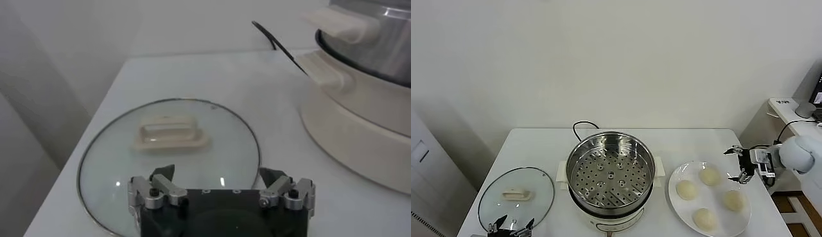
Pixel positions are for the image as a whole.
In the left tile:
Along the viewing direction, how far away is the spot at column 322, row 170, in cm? 29.9 cm
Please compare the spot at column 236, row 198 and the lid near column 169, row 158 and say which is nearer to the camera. The spot at column 236, row 198
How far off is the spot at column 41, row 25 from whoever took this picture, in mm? 533 mm
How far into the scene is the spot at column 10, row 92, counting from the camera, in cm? 63.3 cm
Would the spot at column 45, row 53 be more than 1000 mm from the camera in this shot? Nope
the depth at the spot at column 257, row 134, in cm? 35.7 cm
